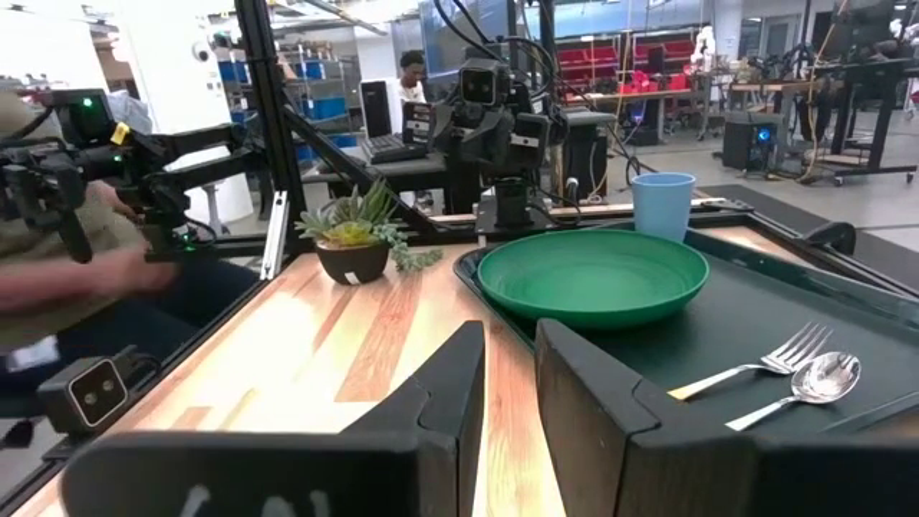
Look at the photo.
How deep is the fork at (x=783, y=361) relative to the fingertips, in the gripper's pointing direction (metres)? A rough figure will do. Still 0.25 m.
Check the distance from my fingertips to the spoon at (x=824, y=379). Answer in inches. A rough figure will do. 15 in from the fingertips.
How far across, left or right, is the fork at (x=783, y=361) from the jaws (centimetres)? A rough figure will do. Maybe 27 cm right.
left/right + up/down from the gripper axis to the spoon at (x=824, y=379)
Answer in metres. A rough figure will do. It's 0.28 m right and 0.17 m down in the gripper's frame.
